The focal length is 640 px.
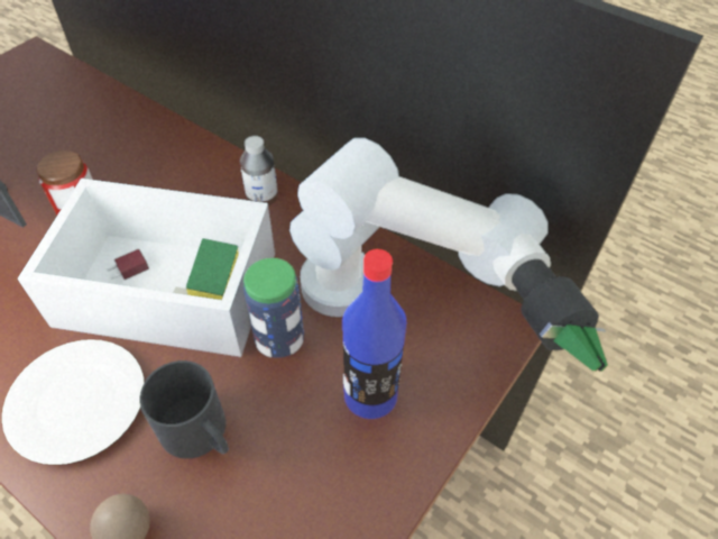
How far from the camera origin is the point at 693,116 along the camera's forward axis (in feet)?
7.564

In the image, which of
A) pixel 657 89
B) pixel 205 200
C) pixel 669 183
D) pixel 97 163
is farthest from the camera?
pixel 669 183

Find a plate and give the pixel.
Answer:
(72, 402)

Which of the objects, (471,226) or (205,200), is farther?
(205,200)

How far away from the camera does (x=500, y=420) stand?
1.430m

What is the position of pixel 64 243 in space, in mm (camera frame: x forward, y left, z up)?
(953, 440, 39)

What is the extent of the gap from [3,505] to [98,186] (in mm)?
881

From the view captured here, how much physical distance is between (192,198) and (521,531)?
1.014 meters

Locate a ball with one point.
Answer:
(120, 519)

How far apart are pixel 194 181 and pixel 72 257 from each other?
27.5 cm

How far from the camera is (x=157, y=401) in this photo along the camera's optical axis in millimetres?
848

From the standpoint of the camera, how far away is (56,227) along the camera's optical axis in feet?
3.072

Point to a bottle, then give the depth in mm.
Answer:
(258, 172), 1065 mm

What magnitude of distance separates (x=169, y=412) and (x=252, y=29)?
2.125 feet

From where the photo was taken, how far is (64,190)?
3.296 feet

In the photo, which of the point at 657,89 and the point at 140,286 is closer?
the point at 657,89

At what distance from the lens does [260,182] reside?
108.4cm

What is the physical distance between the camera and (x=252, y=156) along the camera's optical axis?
1.054 meters

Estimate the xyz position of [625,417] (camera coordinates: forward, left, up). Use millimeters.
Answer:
(1575, -658, -364)

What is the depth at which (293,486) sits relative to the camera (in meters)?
0.824

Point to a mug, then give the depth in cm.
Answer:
(180,403), 89.0 cm
